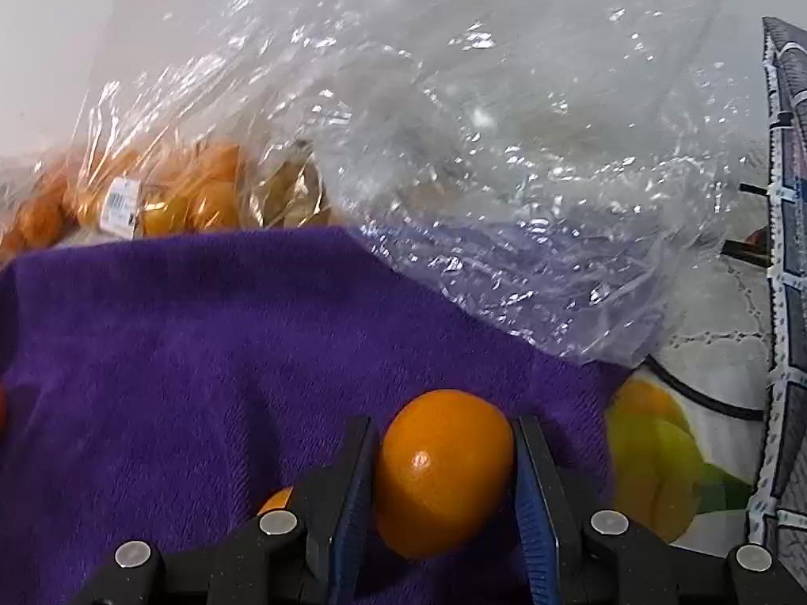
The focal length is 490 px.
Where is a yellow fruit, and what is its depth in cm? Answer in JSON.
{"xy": [444, 466], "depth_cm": 9.9}
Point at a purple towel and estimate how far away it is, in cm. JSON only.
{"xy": [177, 380], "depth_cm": 18.5}
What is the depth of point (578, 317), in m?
0.137
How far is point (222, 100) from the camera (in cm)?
26.7
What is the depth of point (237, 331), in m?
0.198
